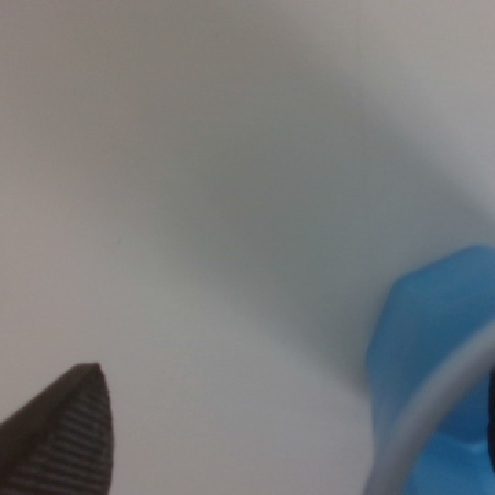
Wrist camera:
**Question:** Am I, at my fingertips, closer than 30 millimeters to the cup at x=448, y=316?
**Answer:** no

